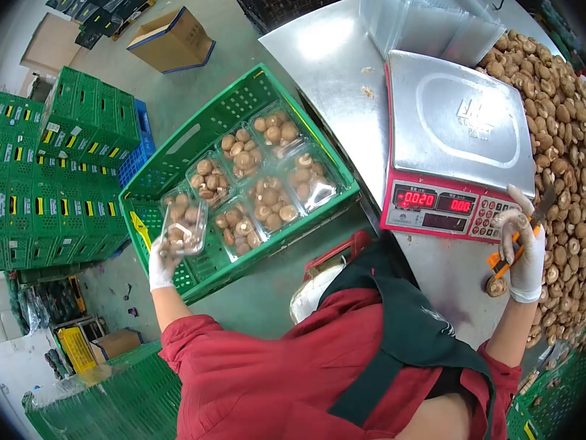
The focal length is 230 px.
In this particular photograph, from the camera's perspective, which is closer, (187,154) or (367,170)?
(367,170)

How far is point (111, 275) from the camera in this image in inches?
70.13

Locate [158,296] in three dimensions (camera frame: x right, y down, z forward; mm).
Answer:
(-297, 170, 414)

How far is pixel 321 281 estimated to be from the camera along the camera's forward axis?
60.7 centimetres

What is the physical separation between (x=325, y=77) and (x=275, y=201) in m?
0.340

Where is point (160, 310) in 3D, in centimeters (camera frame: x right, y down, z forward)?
(-27.7, 19.2, 38.6)

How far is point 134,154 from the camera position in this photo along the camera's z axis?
1475 mm

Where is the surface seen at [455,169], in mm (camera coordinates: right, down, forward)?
(234, -71, 255)

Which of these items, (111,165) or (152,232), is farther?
(111,165)

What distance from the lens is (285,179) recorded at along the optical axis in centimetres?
61.1

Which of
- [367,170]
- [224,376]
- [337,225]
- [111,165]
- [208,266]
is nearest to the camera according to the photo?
[224,376]

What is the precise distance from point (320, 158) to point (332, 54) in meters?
0.287

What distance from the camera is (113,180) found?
1.465 metres

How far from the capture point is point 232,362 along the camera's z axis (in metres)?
0.217

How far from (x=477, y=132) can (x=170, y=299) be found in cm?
65.4

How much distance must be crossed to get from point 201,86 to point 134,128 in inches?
26.51

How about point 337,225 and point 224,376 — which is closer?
point 224,376

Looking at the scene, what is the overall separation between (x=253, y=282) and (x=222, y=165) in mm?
860

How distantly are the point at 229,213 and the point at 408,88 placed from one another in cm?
54.7

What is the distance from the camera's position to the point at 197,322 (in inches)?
12.94

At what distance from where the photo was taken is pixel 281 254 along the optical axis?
1.321 meters

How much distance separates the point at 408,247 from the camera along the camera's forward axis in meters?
0.378

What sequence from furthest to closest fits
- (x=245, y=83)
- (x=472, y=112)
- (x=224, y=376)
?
(x=245, y=83) → (x=472, y=112) → (x=224, y=376)
